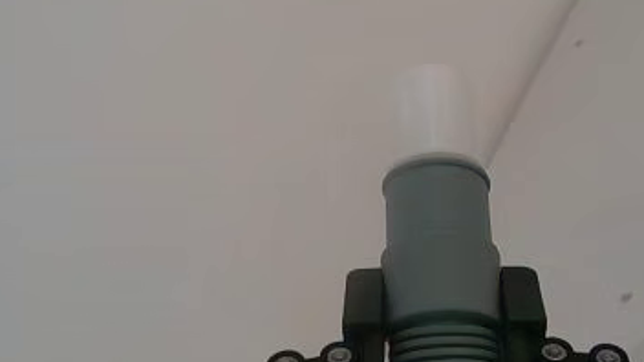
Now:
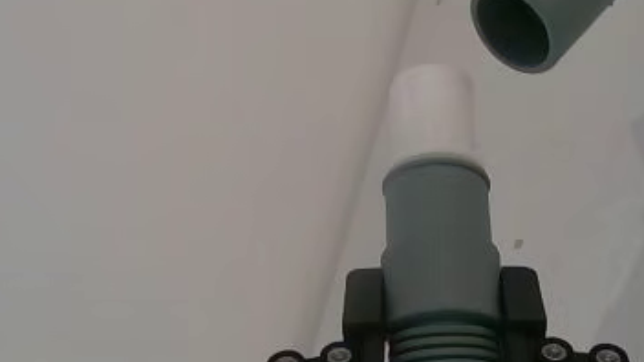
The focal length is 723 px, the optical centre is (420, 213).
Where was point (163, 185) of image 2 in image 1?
[295, 168]
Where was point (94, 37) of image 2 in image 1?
[263, 16]
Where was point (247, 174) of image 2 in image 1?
[372, 175]
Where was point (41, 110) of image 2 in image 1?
[203, 75]
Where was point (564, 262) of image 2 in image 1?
out of view
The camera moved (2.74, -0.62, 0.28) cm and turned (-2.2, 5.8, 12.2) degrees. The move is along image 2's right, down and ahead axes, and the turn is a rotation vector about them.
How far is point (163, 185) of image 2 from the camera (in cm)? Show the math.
Match in image 1: (295, 168)
Lens distortion: small
Without the rotation = (295, 168) rotated by (2.2, -5.8, -12.2) degrees = (208, 175)
Parallax in x = 208 - 163 = 45 px
Pixels from centre = 208 - 420 = -212 px
Depth = (focal length * move right - pixels from centre * move ahead) / parallax = (723 * 2.74 - (-212) * 0.28) / 45 = (1981.02 - (-59.36)) / 45 = 2040.38 / 45 = 45.3 cm
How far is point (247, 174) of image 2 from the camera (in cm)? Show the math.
Match in image 1: (372, 175)
Lens distortion: small
Without the rotation = (372, 175) rotated by (2.2, -5.8, -12.2) degrees = (288, 166)
Parallax in x = 288 - 247 = 41 px
Pixels from centre = 288 - 420 = -132 px
Depth = (focal length * move right - pixels from centre * move ahead) / parallax = (723 * 2.74 - (-132) * 0.28) / 41 = (1981.02 - (-36.96)) / 41 = 2017.98 / 41 = 49.2 cm
